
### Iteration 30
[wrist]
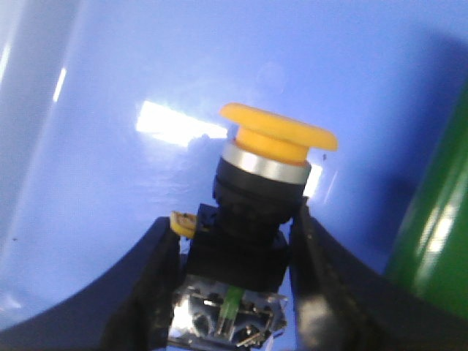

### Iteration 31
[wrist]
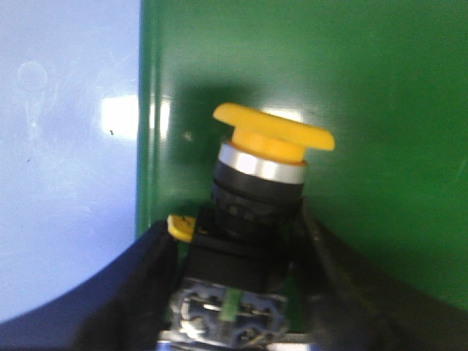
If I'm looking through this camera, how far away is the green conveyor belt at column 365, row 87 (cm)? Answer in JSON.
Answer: {"value_cm": 14.0}
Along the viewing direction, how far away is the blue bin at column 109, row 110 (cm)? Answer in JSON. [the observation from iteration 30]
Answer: {"value_cm": 19.7}
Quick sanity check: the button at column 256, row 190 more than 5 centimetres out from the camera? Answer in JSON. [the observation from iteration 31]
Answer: {"value": true}
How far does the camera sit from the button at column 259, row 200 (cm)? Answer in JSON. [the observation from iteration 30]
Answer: {"value_cm": 10.8}
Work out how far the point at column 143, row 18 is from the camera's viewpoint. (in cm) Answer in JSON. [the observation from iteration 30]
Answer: {"value_cm": 19.5}
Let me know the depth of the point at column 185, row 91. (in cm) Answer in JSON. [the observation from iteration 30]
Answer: {"value_cm": 19.8}
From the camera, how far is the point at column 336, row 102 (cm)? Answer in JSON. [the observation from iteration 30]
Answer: {"value_cm": 19.9}
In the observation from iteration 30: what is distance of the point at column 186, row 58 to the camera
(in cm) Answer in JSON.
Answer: {"value_cm": 19.7}
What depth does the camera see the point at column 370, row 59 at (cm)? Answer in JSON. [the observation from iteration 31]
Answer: {"value_cm": 13.8}
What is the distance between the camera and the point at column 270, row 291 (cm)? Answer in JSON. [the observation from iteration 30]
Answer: {"value_cm": 11.5}
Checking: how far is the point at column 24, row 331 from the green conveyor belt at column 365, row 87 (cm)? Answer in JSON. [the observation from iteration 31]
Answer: {"value_cm": 13.0}
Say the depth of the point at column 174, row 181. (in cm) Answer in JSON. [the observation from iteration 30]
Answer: {"value_cm": 19.9}
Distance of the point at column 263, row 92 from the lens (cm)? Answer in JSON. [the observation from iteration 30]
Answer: {"value_cm": 19.9}
